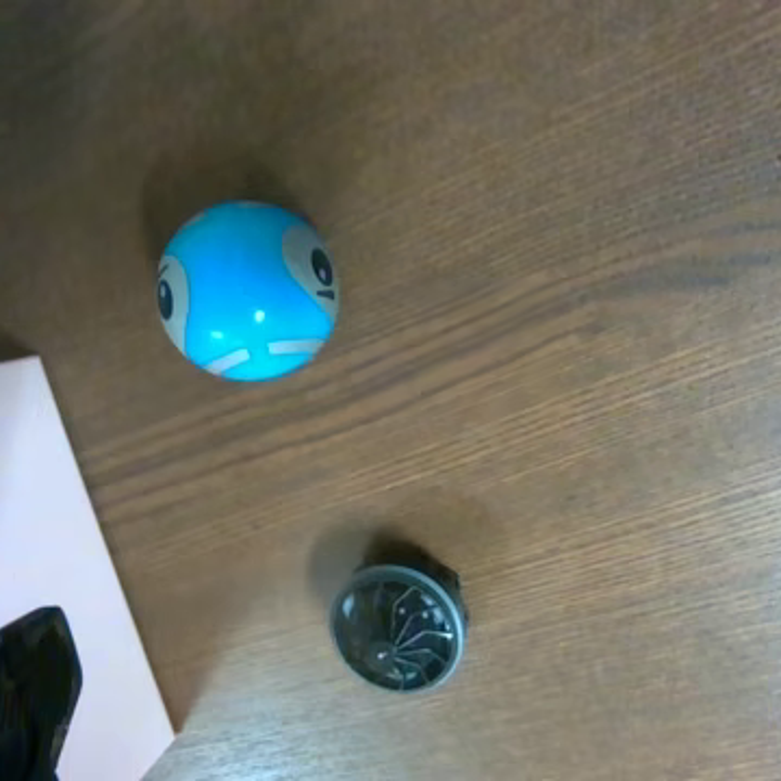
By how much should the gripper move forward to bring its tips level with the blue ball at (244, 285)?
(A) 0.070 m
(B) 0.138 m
B
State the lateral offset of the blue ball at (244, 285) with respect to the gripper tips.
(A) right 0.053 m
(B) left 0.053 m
B
